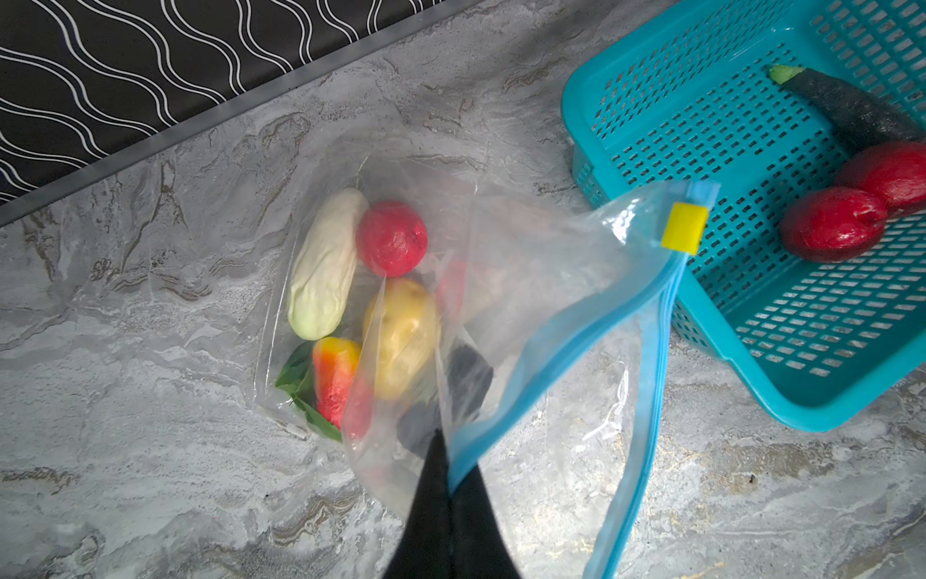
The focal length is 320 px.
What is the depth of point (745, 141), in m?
0.324
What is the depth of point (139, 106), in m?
0.335
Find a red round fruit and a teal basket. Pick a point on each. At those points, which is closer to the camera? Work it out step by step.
Red round fruit: pixel (390, 230), depth ≈ 27.2 cm
Teal basket: pixel (676, 107), depth ≈ 32.8 cm
Depths: 27.2 < 32.8
Closer to the camera: red round fruit
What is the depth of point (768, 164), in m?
0.321
